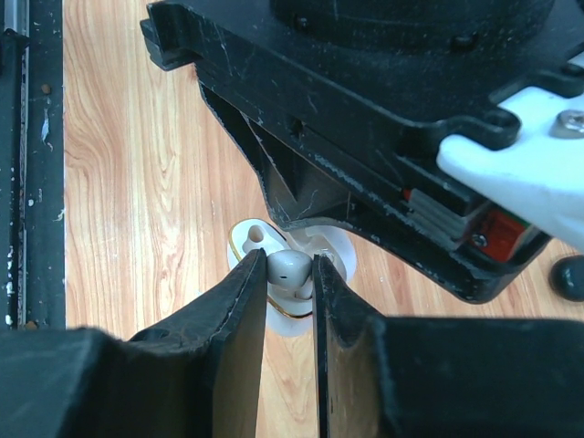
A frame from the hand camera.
Please report the distance between the lens and the spot at (178,118).
(A) 7.0 cm
(B) 20.5 cm
(C) 12.0 cm
(D) 35.0 cm
D
So how far away from us is the white earbud @ (287,275) in this picture?
(A) 14.8 cm
(B) 10.0 cm
A
How far does the spot at (155,312) lie from the point of view of this shot?
(A) 30.7 cm
(B) 47.8 cm
A
I need to know which of the spot at (319,296) and the spot at (23,307) is farther from the camera.
(A) the spot at (319,296)
(B) the spot at (23,307)
B
distance camera the spot at (117,319)
(A) 15.8 cm
(B) 58.4 cm
(C) 30.3 cm
C
If I'm looking through this camera, how far away is the spot at (155,224)?
(A) 32.5 cm
(B) 68.0 cm
A
What is the distance between the camera and the spot at (175,145)?
(A) 34.3 cm
(B) 16.1 cm
A
